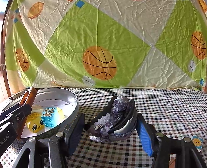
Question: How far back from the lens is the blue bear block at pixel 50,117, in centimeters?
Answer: About 19.3 centimeters

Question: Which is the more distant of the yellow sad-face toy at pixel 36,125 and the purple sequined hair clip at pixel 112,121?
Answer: The yellow sad-face toy

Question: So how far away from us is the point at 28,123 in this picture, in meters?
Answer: About 0.189 meters

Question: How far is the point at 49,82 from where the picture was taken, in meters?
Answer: About 0.535 meters

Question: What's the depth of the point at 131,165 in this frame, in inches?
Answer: About 5.2 inches

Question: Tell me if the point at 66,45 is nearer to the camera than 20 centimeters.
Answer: No

